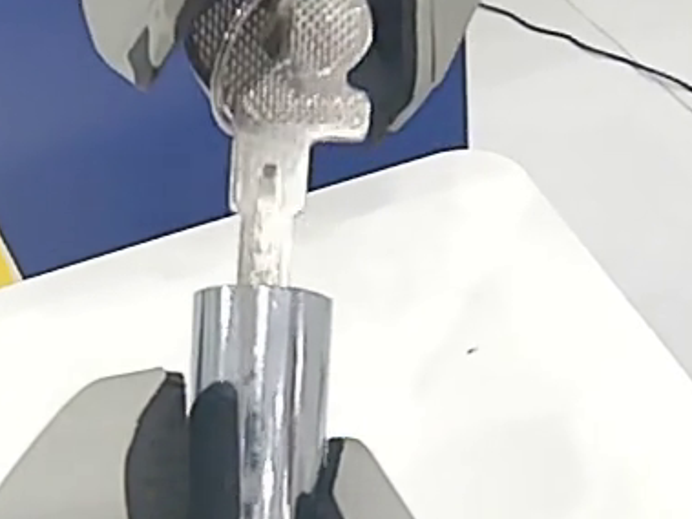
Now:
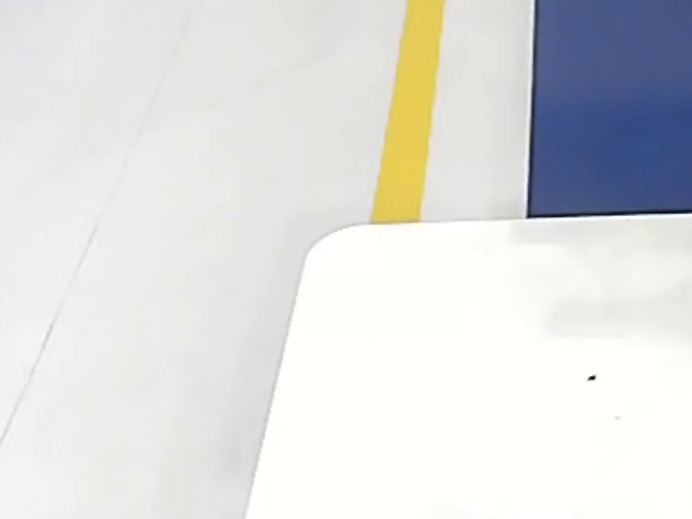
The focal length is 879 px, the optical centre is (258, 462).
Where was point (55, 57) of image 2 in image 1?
out of view
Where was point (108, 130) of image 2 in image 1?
out of view
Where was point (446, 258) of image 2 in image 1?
out of view
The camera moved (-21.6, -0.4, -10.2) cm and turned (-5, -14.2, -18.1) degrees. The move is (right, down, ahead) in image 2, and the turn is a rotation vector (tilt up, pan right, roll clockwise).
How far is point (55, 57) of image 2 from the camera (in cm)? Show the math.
Same point in image 1: out of view, so can't triangulate
Depth by eye ≈ 246.6 cm
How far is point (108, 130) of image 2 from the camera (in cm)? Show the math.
Same point in image 1: out of view, so can't triangulate
Depth by eye ≈ 217.1 cm
